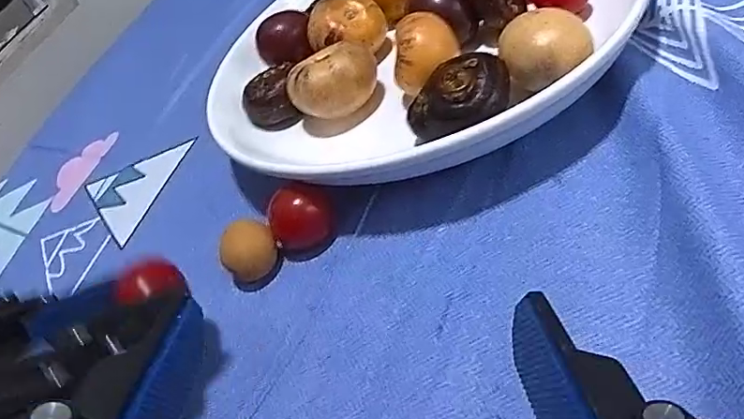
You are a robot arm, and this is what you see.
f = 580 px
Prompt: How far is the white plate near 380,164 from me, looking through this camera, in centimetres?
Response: 21.9 cm

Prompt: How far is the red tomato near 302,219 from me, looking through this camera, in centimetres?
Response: 24.7 cm

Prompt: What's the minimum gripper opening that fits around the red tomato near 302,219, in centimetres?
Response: 3.0 cm

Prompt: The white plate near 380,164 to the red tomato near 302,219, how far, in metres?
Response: 0.049 m

